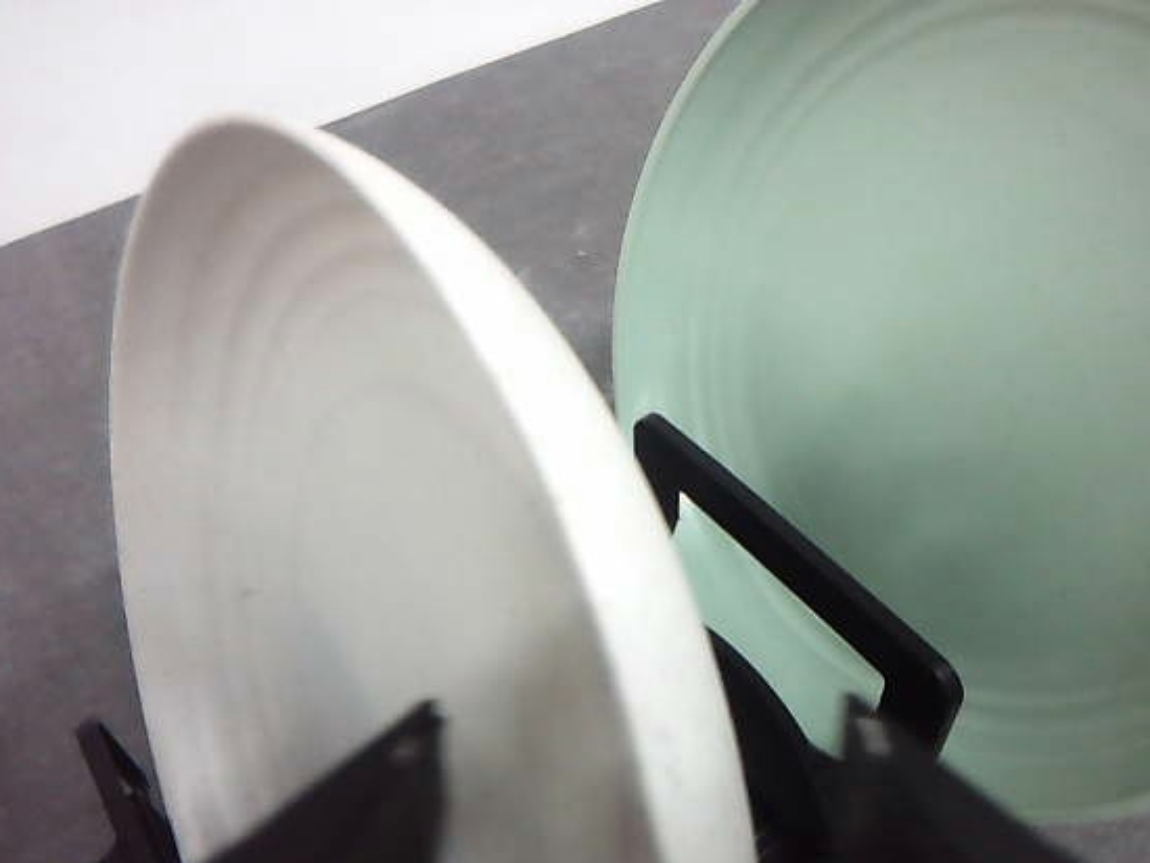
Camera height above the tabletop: 0.249 m
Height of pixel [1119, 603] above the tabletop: 0.075 m
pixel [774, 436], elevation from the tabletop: 0.058 m
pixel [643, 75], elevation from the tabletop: 0.000 m
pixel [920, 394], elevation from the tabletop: 0.084 m
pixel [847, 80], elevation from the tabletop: 0.140 m
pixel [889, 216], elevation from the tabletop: 0.115 m
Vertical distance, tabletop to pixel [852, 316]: 0.091 m
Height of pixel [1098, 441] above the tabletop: 0.097 m
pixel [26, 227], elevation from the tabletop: 0.000 m
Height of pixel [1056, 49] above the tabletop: 0.157 m
